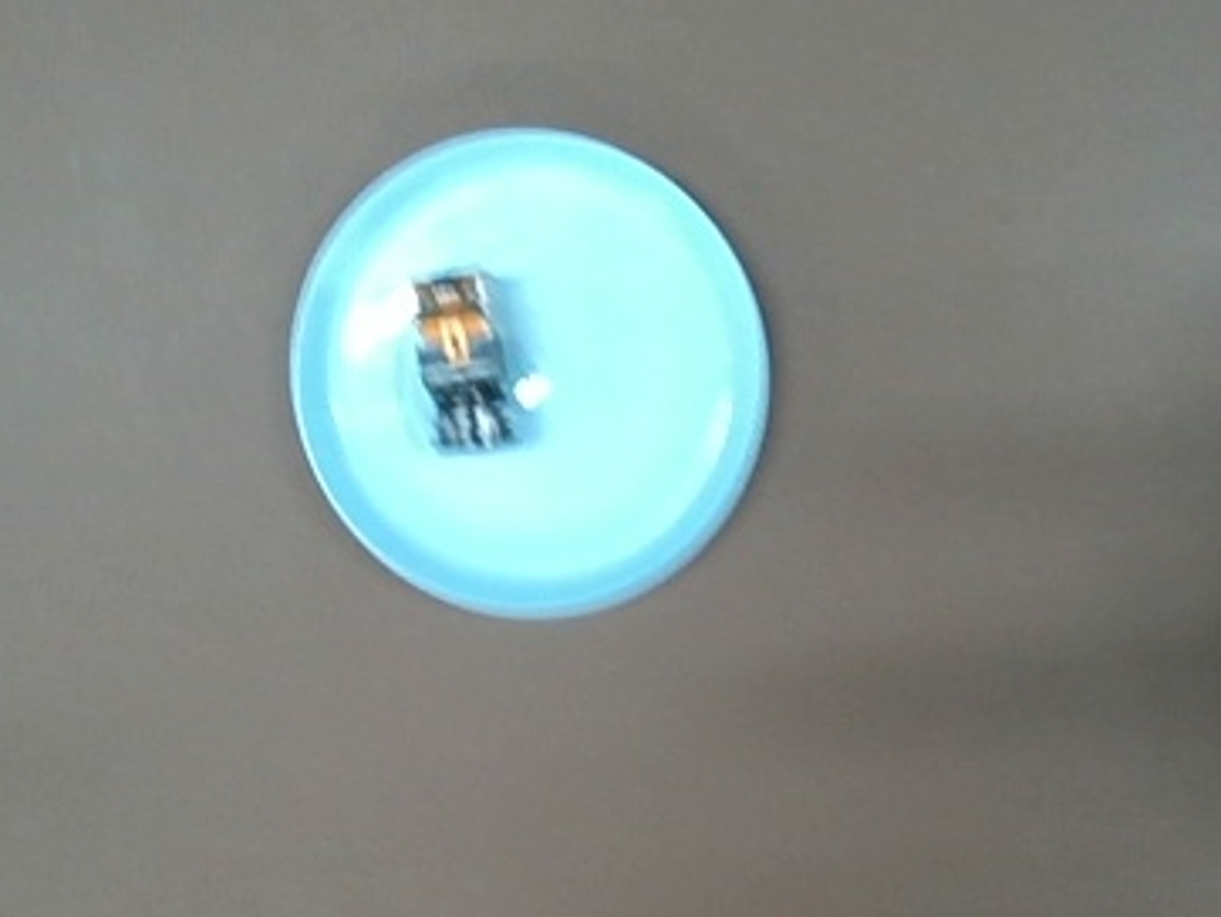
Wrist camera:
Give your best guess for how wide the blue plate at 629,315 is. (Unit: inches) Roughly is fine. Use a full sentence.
The estimated width of the blue plate at 629,315 is 7 inches.
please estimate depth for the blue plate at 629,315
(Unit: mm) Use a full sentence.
From the viewpoint of this photo, the blue plate at 629,315 is 514 millimetres away.
